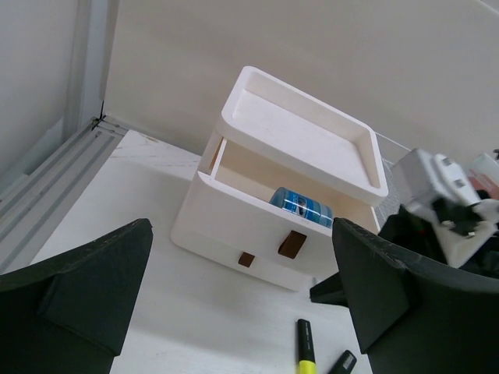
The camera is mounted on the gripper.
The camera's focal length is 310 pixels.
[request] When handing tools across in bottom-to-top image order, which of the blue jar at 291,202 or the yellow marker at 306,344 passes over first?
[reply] the yellow marker
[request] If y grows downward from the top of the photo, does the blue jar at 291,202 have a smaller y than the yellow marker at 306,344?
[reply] yes
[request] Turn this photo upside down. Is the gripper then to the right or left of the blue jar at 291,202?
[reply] right
